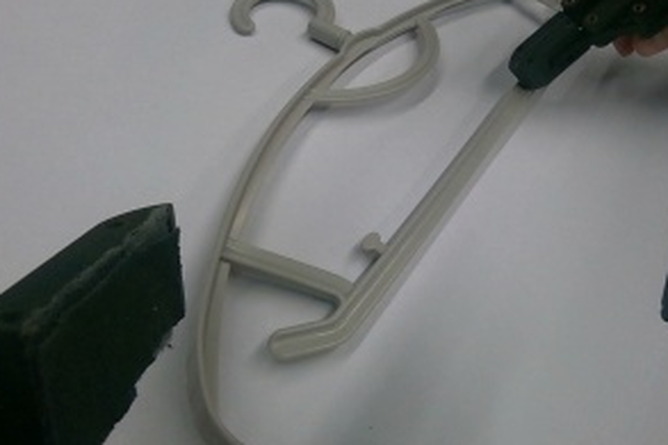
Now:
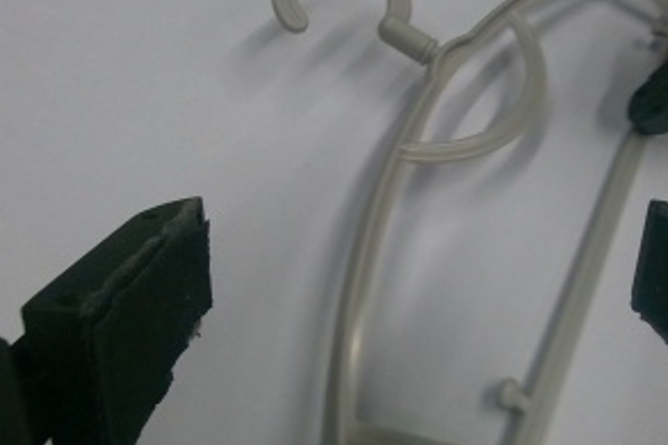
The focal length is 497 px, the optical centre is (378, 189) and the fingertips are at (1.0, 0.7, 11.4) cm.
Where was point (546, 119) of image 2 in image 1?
[438, 80]
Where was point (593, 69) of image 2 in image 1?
[488, 51]
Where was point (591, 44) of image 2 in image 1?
[490, 36]
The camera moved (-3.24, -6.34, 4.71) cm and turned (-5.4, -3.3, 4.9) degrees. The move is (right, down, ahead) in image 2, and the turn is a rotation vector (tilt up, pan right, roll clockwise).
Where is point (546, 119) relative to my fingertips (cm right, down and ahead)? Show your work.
Same point in image 1: (438, 80)
Lens distortion: small
Corrected for the turn = (438, 80) rotated by (5.4, 3.3, -4.9) degrees = (457, 22)
Disparity in y = 22 - 119 = -97 px
Pixels from centre = 22 - 189 = -167 px
Depth = (focal length * move down - pixels from centre * move ahead) / disparity = (497 * (-6.34) - (-167) * 4.71) / (-97) = (-3150.98 - (-786.57)) / (-97) = -2364.41 / (-97) = 24.4 cm
Right of the camera = (x - centre x) * depth / focal length = (546 - 378) * 24.4 / 497 = 8.2 cm
Down from the camera = (y - centre y) * depth / focal length = (119 - 189) * 24.4 / 497 = -3.4 cm
From the fingertips = (right, down, depth) - fingertips = (8.2, -3.4, 24.4) - (1.0, 0.7, 11.4) = (7.2, -4.1, 13.0) cm
Between the fingers? no
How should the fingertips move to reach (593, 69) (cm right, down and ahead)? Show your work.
Same point in image 1: (488, 51)
Lens distortion: small
Corrected for the turn = (488, 51) rotated by (5.4, 3.3, -4.9) degrees = (508, -14)
Disparity in x = 508 - 593 = -85 px
Pixels from centre = 508 - 378 = 130 px
Depth = (focal length * move right - pixels from centre * move ahead) / disparity = (497 * (-3.24) - 130 * 4.71) / (-85) = (-1610.28 - 612.3) / (-85) = -2222.58 / (-85) = 26.1 cm
Right of the camera = (x - centre x) * depth / focal length = (593 - 378) * 26.1 / 497 = 11.3 cm
Down from the camera = (y - centre y) * depth / focal length = (69 - 189) * 26.1 / 497 = -6.3 cm
From the fingertips = (right, down, depth) - fingertips = (11.3, -6.3, 26.1) - (1.0, 0.7, 11.4) = (10.3, -7.0, 14.7) cm
Between the fingers? no
